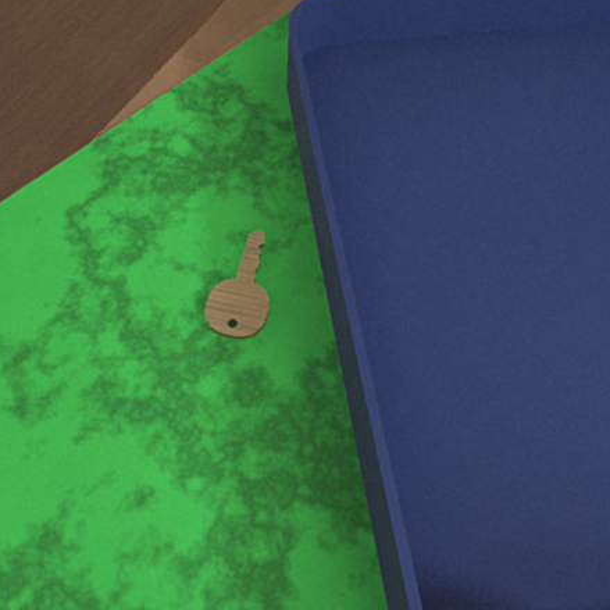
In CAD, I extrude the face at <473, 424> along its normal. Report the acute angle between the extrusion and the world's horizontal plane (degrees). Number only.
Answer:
90
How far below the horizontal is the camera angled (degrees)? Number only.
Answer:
63
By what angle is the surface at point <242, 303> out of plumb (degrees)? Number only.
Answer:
90
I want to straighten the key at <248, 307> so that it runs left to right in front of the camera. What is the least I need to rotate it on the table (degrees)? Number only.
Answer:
78
